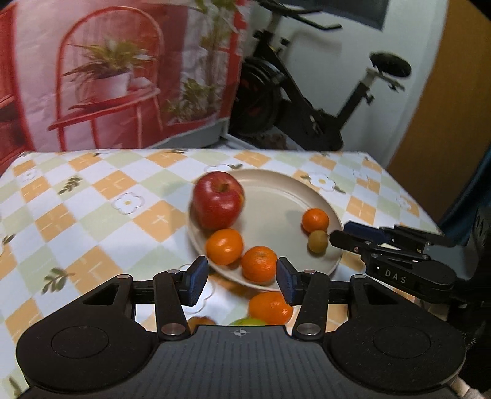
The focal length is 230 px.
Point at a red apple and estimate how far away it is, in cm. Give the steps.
Location: (218, 197)
Edges: (192, 200), (244, 200)
Apparent span = 244 - 192 = 52 px
Actual span ≈ 5.7 cm
Distance = focal length · actual span / apparent span = 230 · 5.7 / 52 = 25.2 cm
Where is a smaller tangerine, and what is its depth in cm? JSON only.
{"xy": [314, 219], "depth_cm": 28.1}
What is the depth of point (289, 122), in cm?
121.4
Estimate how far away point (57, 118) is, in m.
0.503
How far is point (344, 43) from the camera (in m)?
0.980
